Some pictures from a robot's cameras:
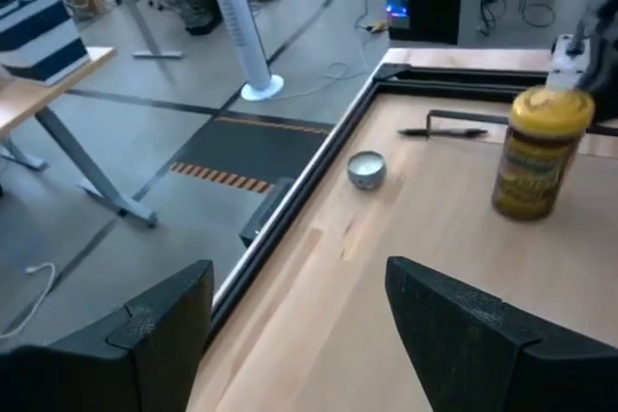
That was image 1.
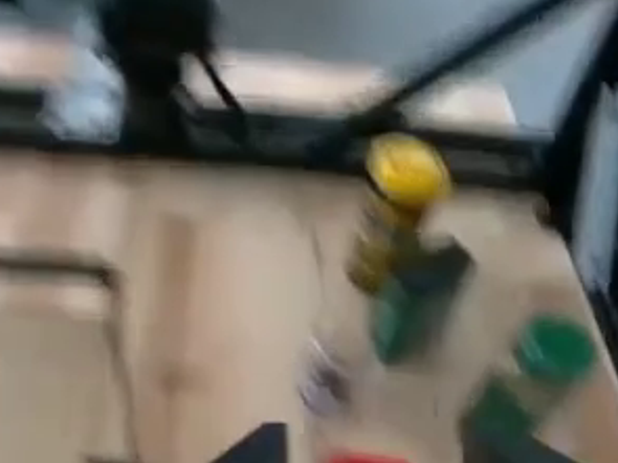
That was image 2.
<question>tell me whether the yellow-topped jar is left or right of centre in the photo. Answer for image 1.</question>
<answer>Right</answer>
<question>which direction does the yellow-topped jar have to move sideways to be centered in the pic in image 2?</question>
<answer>Left</answer>
